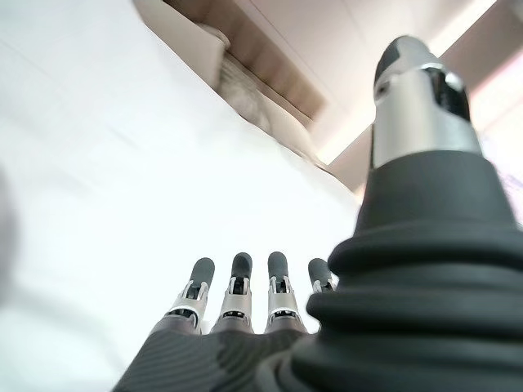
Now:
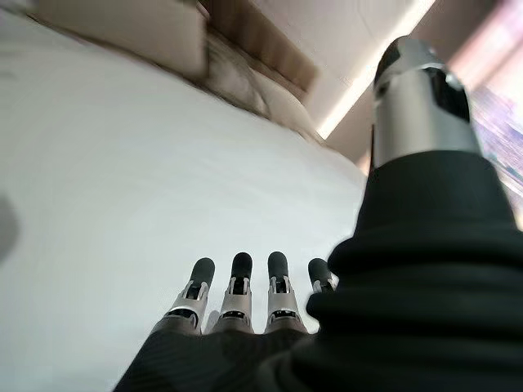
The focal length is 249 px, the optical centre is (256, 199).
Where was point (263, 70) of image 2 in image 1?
[271, 95]
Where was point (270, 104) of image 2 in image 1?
[273, 125]
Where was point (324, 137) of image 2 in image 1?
[326, 163]
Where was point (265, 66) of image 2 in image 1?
[274, 92]
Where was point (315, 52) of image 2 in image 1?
[323, 85]
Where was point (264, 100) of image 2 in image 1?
[268, 120]
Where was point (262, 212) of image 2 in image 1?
[239, 206]
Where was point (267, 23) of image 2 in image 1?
[280, 54]
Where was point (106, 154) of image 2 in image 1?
[112, 139]
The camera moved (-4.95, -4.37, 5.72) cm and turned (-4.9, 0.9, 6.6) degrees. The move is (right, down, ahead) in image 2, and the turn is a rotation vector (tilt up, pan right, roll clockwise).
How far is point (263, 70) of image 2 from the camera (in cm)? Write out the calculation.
Match in image 1: (271, 95)
Lens distortion: small
With the camera's turn undone = (271, 95) rotated by (4.9, -0.9, -6.6) degrees = (254, 68)
Parallax in x = 254 - 263 = -9 px, too small to triangulate
Estimated depth ~ 158.8 cm
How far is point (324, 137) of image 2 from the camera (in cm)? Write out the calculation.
Match in image 1: (326, 163)
Lens distortion: small
With the camera's turn undone = (326, 163) rotated by (4.9, -0.9, -6.6) degrees = (317, 133)
Parallax in x = 317 - 324 = -7 px, too small to triangulate
Estimated depth ~ 286.1 cm
